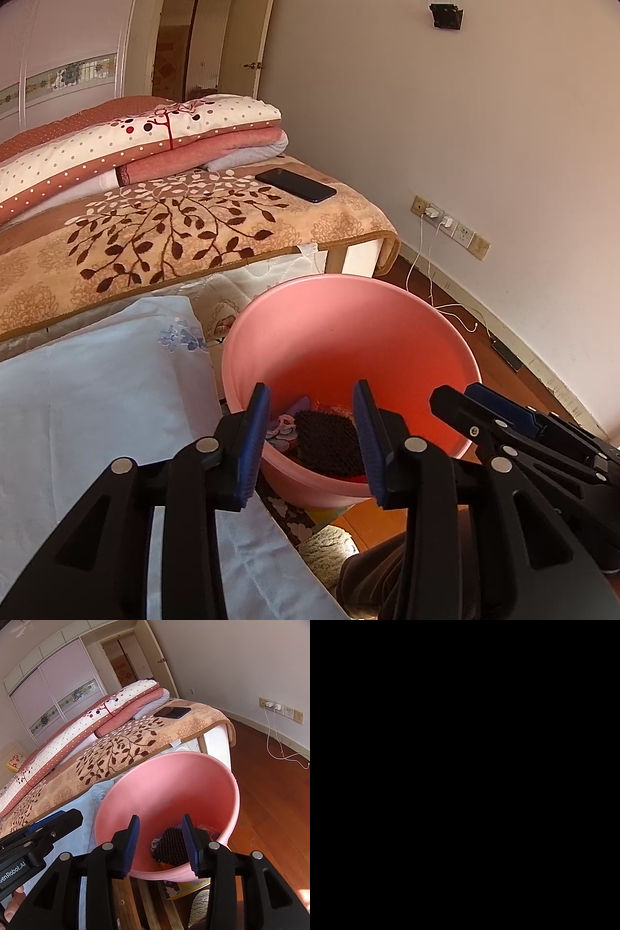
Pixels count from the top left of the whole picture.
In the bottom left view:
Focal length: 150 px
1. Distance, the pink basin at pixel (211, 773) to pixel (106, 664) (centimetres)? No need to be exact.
About 319 cm.
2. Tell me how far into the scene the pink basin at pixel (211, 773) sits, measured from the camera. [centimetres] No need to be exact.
About 23 cm.
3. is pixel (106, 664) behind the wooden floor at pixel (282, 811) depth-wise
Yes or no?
Yes.
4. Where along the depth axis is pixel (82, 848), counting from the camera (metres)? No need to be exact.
About 0.22 m.
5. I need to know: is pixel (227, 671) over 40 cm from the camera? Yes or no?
Yes.
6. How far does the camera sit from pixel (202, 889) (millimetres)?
About 415 mm.
